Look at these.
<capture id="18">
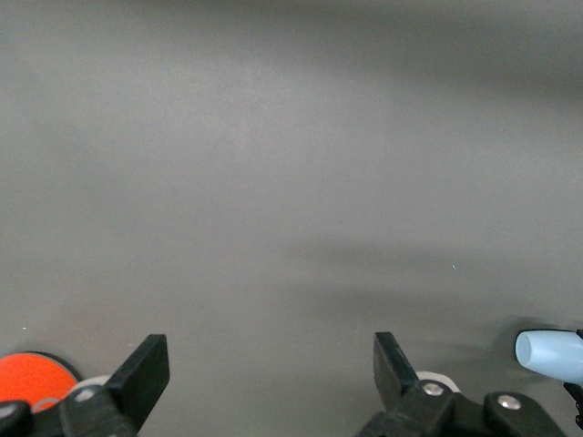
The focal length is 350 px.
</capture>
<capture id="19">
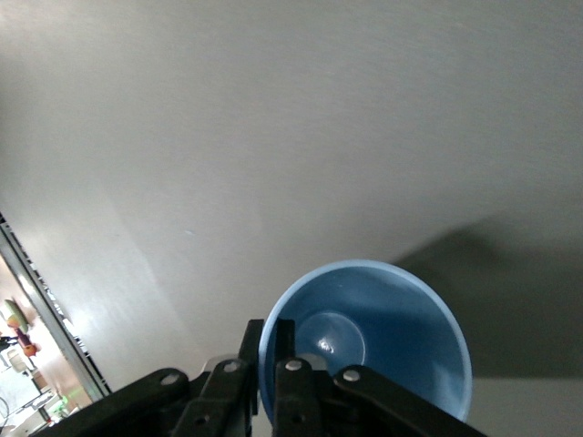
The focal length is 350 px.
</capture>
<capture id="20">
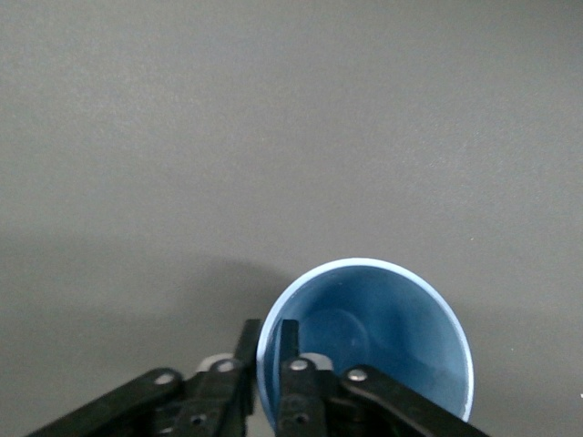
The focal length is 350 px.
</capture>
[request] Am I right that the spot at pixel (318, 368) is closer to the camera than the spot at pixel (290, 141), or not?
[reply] yes
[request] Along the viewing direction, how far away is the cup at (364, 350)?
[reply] I'd estimate 0.213 m.
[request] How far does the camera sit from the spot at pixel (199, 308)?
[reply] About 0.228 m.
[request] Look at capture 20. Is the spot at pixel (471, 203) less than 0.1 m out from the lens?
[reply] no
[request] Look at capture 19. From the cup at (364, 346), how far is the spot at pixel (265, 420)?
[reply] Close to 0.265 m.
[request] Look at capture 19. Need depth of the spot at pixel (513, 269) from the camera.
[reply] It's about 0.158 m away.
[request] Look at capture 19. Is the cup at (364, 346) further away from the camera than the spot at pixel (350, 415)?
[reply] yes
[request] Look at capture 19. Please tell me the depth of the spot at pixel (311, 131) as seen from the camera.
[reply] The depth is 0.200 m.
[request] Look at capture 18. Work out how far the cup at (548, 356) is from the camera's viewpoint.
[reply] That's 0.520 m.
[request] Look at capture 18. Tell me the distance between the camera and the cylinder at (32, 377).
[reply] About 0.584 m.
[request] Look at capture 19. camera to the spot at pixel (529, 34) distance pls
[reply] Looks like 0.123 m.
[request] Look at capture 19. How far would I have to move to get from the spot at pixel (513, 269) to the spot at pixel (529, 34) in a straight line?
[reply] They're about 0.096 m apart.
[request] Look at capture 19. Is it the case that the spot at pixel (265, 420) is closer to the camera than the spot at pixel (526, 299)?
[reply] no
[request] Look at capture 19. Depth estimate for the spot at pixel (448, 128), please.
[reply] About 0.153 m from the camera.
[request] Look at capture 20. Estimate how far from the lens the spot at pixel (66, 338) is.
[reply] That's 0.221 m.
